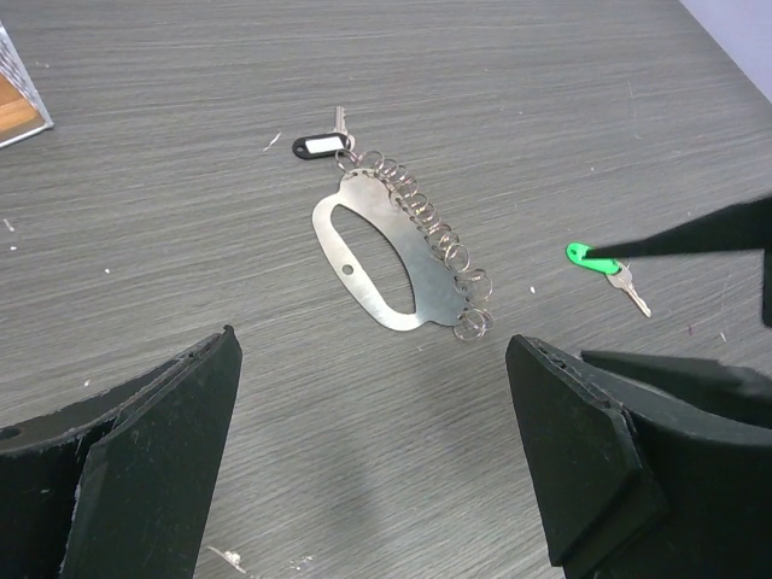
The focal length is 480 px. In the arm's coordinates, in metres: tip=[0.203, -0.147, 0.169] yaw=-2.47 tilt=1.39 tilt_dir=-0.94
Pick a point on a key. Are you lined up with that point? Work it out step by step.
Key: pixel (620, 280)
Spot straight below the gripper: (311, 448)
Offset right in the image ≈ 0.256 m
Offset up in the image ≈ 0.152 m
Image right, in the arm's axes = (cos(yaw), sin(yaw)) = (cos(-2.47), sin(-2.47)) = (-0.783, -0.622)
Image up, in the arm's axes = (-sin(yaw), cos(yaw)) = (0.622, -0.783)
Move = offset right × image right + offset up × image up = 0.256 × (-0.783, -0.622) + 0.152 × (0.622, -0.783) = (-0.106, -0.278) m
Goal = tip + move = (0.203, -0.147) + (-0.106, -0.278) = (0.097, -0.425) m
Distance to move = √((-0.106)² + (-0.278)²) = 0.298 m
Lined up (within 0.02 m)? 0.298 ≥ 0.02, so no
